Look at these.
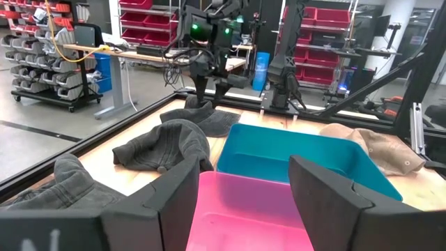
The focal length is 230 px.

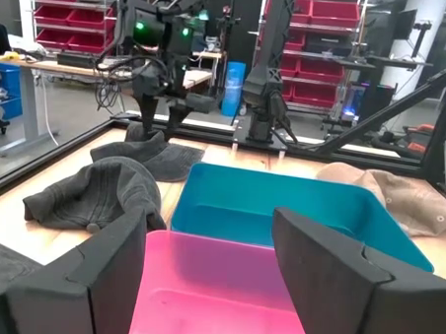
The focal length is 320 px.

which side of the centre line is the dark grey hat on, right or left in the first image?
Left.
